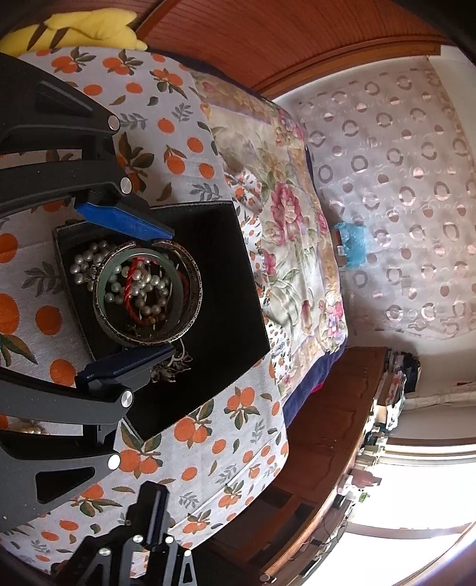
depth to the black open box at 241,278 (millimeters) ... 177
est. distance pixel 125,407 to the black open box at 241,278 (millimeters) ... 129
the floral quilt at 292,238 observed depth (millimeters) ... 892
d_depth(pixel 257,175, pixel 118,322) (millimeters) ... 602
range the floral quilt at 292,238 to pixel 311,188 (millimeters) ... 427
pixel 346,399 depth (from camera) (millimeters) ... 1329
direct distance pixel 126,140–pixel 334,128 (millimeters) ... 1950
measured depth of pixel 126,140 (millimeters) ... 156
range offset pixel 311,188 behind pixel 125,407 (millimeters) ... 1002
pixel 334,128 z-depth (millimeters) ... 1331
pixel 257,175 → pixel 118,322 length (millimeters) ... 778
